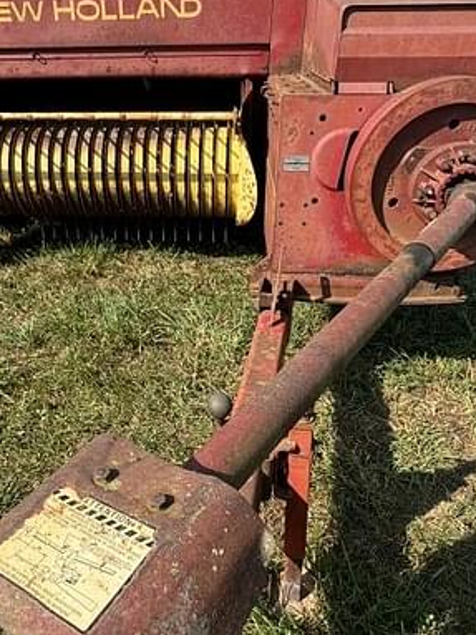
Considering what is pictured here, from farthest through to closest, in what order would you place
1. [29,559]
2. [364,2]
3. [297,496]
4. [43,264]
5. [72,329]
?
1. [43,264]
2. [72,329]
3. [364,2]
4. [297,496]
5. [29,559]

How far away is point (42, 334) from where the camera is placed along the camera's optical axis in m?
3.44

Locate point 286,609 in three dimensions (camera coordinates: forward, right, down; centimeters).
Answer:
(208, 14, 89)

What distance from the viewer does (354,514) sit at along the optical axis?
8.12 feet

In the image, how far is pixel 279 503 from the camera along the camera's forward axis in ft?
7.70

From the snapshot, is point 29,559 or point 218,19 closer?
point 29,559

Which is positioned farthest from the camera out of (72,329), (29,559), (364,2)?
(72,329)

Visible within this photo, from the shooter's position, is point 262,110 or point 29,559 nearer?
point 29,559

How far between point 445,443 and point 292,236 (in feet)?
3.47

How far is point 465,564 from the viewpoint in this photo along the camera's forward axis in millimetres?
2324

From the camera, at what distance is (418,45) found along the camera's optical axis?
2.46m

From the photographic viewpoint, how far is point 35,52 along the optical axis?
3.61 meters

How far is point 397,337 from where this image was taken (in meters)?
3.59

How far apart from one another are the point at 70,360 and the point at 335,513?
1.47 meters

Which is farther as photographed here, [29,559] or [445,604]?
[445,604]

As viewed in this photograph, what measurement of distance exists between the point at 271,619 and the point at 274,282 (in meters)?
1.33

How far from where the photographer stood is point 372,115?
2.56m

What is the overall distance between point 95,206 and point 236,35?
4.04 ft

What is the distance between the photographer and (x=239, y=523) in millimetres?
707

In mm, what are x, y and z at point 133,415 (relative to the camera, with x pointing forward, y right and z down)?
(2867, -455, 421)

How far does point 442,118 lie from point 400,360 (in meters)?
1.30

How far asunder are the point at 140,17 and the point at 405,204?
1871 millimetres

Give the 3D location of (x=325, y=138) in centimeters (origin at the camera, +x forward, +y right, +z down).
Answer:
(262, 32, -68)
